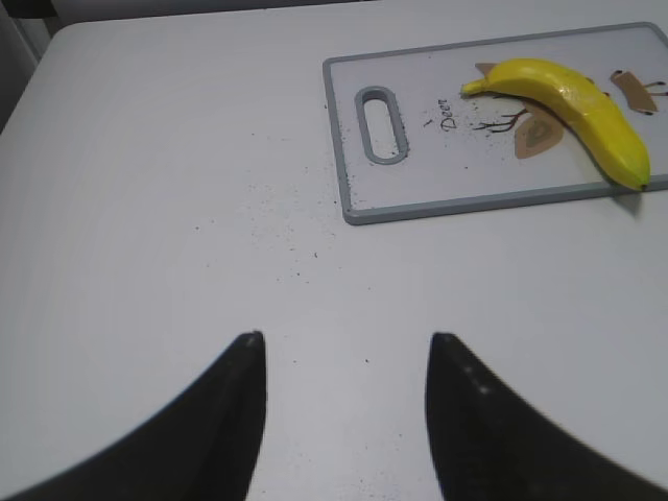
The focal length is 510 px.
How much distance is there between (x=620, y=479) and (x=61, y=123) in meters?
0.574

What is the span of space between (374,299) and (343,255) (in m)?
0.046

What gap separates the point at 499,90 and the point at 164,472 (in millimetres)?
489

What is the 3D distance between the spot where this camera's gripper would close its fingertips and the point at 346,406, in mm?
230

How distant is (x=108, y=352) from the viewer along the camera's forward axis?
0.370 metres

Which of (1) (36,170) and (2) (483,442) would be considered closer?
(2) (483,442)

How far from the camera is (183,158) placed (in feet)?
1.589

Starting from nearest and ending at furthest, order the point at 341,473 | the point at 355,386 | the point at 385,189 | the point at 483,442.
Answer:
the point at 483,442
the point at 341,473
the point at 355,386
the point at 385,189

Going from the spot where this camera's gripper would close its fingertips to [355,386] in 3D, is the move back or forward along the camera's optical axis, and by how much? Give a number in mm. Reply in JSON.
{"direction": "forward", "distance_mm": 223}

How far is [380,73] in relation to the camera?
0.537m

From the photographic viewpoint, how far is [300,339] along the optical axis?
1.203ft

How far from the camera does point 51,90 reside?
559 mm

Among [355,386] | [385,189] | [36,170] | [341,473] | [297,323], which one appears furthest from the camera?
[36,170]

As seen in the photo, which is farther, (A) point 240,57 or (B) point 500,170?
(A) point 240,57

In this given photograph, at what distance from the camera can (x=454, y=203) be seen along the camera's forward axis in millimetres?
426

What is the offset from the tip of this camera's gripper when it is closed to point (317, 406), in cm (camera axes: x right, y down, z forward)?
(-1.5, 8.0, 21.7)

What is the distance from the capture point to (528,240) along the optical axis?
0.406m

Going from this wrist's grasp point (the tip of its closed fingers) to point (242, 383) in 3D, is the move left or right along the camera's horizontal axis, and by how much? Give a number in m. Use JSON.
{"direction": "left", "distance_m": 0.022}

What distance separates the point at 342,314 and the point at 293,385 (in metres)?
0.062

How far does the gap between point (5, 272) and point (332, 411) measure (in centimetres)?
28.9

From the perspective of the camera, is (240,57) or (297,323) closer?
(297,323)

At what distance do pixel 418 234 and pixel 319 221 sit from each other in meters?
0.082

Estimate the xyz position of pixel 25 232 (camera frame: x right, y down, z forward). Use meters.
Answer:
(-0.266, -0.002, 0.441)

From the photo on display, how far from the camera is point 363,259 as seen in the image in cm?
40.4

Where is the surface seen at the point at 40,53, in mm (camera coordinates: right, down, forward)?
(-365, -223, 636)

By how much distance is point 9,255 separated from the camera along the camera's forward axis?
1.403 feet

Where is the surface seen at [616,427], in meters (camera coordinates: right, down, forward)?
(0.172, 0.119, 0.319)
